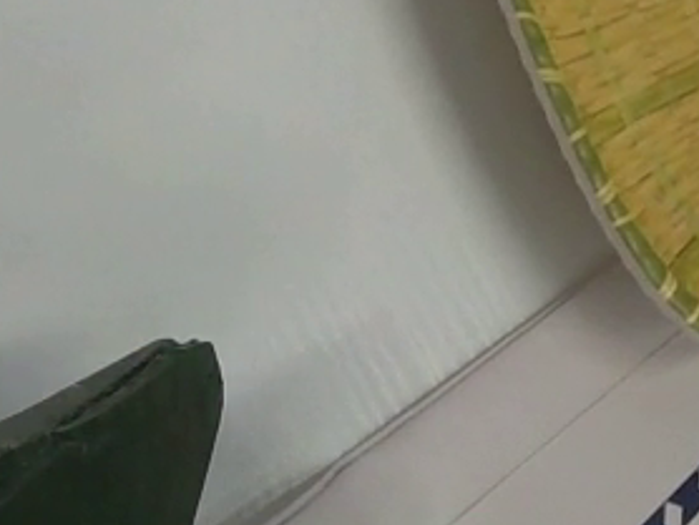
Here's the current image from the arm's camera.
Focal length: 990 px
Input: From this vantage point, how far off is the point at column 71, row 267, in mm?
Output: About 199 millimetres.
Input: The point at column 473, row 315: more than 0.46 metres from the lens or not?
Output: no
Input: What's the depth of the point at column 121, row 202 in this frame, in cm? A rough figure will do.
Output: Close to 21 centimetres.
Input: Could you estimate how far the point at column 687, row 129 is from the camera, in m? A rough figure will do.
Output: 0.30 metres or so.
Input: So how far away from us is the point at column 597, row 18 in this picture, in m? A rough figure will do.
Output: 0.28 metres, roughly.
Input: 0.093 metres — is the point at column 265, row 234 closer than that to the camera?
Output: no
